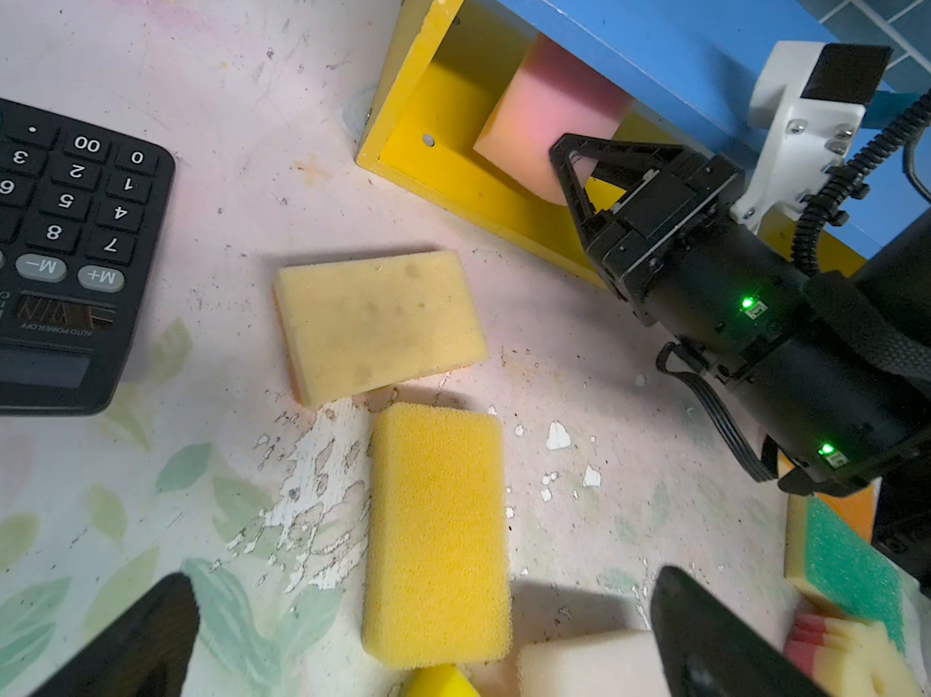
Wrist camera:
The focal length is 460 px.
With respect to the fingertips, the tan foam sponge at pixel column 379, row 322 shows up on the left side of the frame.
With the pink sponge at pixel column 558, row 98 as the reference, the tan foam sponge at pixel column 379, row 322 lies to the left in the picture.
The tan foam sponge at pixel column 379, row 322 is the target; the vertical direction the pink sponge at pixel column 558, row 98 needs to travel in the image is down.
